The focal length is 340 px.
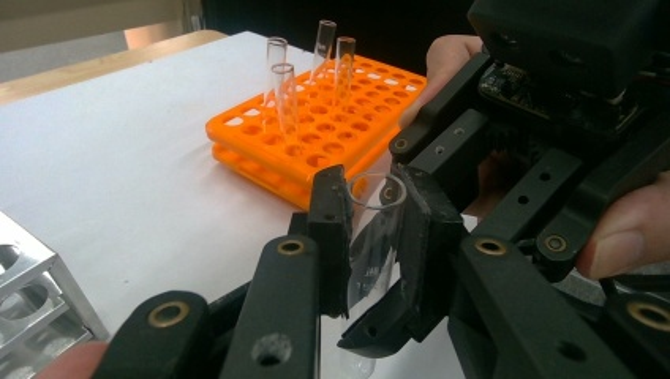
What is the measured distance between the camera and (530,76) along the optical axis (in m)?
0.12

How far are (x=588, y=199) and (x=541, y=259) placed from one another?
0.071 feet

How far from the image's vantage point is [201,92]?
0.42 metres

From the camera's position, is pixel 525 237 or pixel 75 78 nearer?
pixel 525 237

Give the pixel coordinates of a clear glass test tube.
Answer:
[372, 229]

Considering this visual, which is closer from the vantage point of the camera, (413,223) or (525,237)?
(413,223)

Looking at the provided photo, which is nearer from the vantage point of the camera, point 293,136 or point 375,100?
point 293,136

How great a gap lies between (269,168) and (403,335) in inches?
7.70

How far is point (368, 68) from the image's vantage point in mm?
411

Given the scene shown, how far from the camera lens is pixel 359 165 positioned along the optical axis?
291 millimetres

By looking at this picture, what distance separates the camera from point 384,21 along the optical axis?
1072 millimetres

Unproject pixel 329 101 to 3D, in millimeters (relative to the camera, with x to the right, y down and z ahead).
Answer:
(-5, -88, 343)

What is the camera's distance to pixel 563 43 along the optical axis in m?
0.09

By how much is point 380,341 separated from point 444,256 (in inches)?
1.20

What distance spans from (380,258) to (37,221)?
282 millimetres

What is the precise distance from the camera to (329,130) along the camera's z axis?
0.31 m

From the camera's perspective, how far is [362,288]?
97 mm

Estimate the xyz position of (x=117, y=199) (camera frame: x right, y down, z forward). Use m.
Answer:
(-0.176, 0.008, 0.277)
